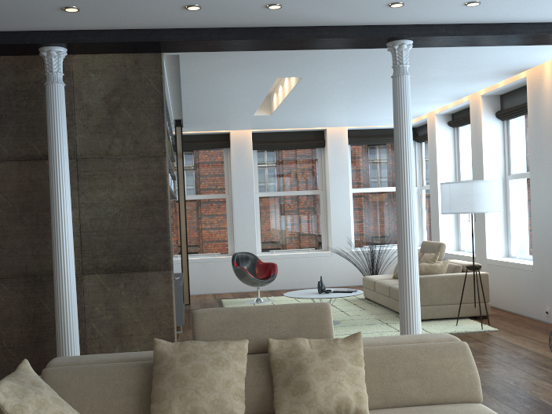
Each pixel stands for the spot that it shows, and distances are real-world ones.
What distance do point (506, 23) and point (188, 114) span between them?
552 cm

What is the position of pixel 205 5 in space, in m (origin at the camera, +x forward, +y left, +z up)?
(5.12, 0.52, 1.47)

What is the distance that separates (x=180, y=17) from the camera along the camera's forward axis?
541 centimetres

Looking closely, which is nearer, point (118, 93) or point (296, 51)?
point (118, 93)

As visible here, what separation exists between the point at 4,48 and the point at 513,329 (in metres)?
6.11

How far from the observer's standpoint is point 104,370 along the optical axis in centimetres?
366

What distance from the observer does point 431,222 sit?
40.1ft

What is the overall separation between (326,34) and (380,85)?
3.06 m

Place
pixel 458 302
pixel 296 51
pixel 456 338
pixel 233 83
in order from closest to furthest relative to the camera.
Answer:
pixel 456 338 < pixel 296 51 < pixel 233 83 < pixel 458 302

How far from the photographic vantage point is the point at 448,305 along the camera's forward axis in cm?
877

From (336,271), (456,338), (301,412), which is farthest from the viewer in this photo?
(336,271)

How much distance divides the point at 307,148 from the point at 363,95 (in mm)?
3926

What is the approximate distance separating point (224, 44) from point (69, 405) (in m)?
3.50

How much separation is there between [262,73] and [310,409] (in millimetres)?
4915

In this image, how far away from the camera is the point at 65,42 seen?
559 cm

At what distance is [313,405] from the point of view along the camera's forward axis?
3.48 m

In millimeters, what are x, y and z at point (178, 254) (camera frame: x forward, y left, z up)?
(13146, 1848, -895)

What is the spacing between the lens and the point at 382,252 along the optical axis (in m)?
12.1

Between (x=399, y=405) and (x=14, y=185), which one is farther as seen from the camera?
(x=14, y=185)

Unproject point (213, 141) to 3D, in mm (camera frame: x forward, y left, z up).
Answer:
(13156, 1171, 1241)

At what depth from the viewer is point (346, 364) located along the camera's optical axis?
363cm

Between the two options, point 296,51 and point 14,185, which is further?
point 296,51

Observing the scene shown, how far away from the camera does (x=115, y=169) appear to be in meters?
6.05
